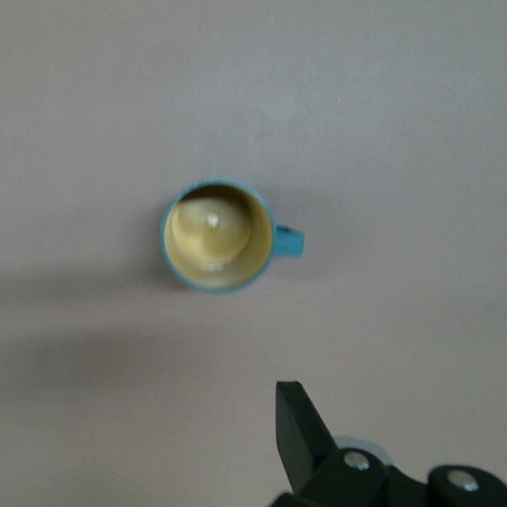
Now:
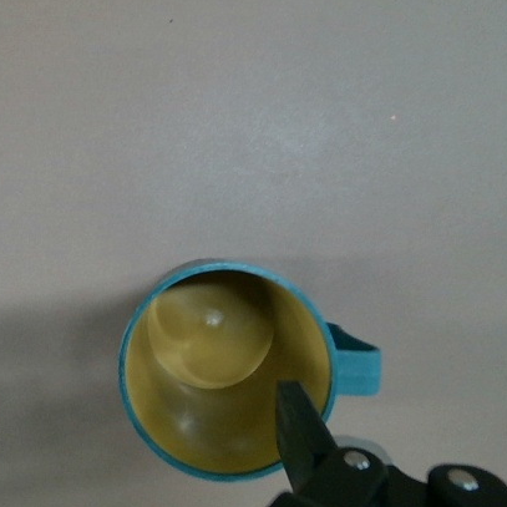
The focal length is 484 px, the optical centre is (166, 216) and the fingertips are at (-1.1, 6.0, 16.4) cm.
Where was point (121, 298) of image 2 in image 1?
[155, 206]
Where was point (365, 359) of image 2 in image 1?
[294, 237]
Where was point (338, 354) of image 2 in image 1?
[278, 234]
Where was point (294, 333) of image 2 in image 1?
[260, 229]
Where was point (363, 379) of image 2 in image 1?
[291, 248]
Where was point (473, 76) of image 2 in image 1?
[394, 75]
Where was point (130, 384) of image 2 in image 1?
[167, 246]
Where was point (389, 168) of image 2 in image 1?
[333, 133]
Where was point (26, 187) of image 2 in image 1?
[97, 133]
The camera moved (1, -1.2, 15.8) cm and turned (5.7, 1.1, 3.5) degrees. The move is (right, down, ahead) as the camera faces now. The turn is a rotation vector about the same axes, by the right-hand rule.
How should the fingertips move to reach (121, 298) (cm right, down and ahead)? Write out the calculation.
Match in image 1: (155, 206)
Lens distortion: small
Without the rotation = (155, 206) rotated by (-5.7, -1.1, -3.5) degrees = (147, 255)
Parallax in y = 255 - 298 = -43 px
Pixels from centre = 255 - 216 = 39 px
Depth = (focal length * move down - pixels from centre * move ahead) / parallax = (484 * (-1.2) - 39 * 15.8) / (-43) = (-580.8 - 616.2) / (-43) = -1197 / (-43) = 27.8 cm
Right of the camera = (x - centre x) * depth / focal length = (121 - 166) * 27.8 / 484 = -2.6 cm
Down from the camera = (y - centre y) * depth / focal length = (298 - 216) * 27.8 / 484 = 4.7 cm
From the fingertips = (right, down, depth) - fingertips = (-2.6, 4.7, 27.8) - (-1.1, 6.0, 16.4) = (-1.5, -1.3, 11.4) cm
Would the fingertips close on that exact spot? no
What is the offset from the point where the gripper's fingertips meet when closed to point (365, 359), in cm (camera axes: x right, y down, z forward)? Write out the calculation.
Match in image 1: (294, 237)
Lens distortion: small
Without the rotation = (294, 237) rotated by (-5.7, -1.1, -3.5) degrees = (288, 278)
Parallax in y = 278 - 359 = -81 px
Pixels from centre = 278 - 216 = 62 px
Depth = (focal length * move down - pixels from centre * move ahead) / parallax = (484 * (-1.2) - 62 * 15.8) / (-81) = (-580.8 - 979.6) / (-81) = -1560.4 / (-81) = 19.3 cm
Right of the camera = (x - centre x) * depth / focal length = (365 - 166) * 19.3 / 484 = 7.9 cm
Down from the camera = (y - centre y) * depth / focal length = (359 - 216) * 19.3 / 484 = 5.7 cm
From the fingertips = (right, down, depth) - fingertips = (7.9, 5.7, 19.3) - (-1.1, 6.0, 16.4) = (9.0, -0.3, 2.9) cm
Would the fingertips close on that exact spot? no
